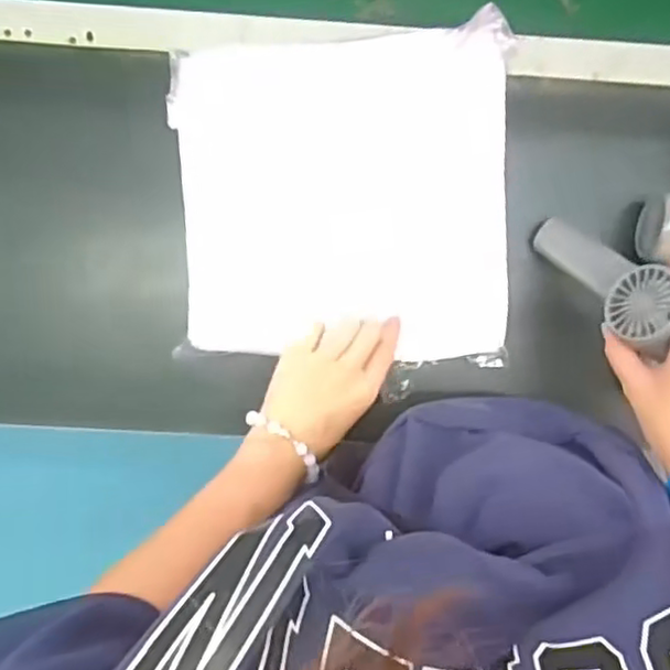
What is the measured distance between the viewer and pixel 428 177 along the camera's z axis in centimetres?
58.3

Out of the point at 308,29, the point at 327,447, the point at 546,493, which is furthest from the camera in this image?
the point at 308,29

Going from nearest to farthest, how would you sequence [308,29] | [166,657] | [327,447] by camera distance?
[166,657] → [327,447] → [308,29]

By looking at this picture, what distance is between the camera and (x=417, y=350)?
1.938ft

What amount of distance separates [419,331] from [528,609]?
31.8 centimetres

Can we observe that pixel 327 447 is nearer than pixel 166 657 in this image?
No

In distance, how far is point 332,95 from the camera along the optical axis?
568mm

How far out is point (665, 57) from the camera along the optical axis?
1.917ft

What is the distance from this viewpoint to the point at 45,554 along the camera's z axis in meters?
1.511

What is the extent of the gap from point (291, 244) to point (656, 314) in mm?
279

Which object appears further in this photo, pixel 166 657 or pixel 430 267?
pixel 430 267

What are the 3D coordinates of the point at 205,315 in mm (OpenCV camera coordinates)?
(-104, -16, 583)

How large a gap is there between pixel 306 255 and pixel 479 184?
0.150m

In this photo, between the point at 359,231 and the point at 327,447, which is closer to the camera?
the point at 327,447

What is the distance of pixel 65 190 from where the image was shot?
0.587 m

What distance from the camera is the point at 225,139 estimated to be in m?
0.571

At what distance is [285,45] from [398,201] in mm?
148

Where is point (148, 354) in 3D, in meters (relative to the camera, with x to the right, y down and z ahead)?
(-0.150, 0.015, 0.587)

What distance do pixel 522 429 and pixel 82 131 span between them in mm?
405

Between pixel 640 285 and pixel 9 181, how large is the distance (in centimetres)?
48.6

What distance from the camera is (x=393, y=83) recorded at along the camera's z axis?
56.4cm

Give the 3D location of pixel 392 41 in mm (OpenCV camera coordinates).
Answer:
(44, -224, 551)

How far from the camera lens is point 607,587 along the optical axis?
0.299m
